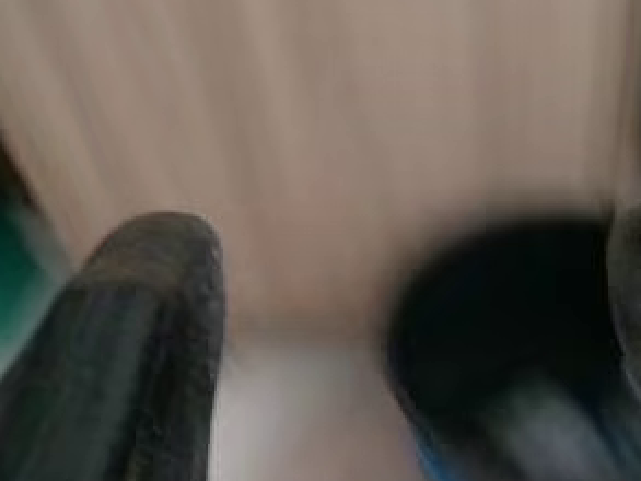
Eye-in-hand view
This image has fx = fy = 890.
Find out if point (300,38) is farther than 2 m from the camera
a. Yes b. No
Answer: b. No
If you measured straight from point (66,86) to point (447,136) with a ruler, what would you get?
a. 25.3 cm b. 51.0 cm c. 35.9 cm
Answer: c. 35.9 cm
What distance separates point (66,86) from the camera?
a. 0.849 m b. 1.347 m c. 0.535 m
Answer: a. 0.849 m
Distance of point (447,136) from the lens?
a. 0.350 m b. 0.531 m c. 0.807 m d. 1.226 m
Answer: c. 0.807 m
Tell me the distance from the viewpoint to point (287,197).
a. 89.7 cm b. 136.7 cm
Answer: a. 89.7 cm
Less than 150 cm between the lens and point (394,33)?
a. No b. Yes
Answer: b. Yes
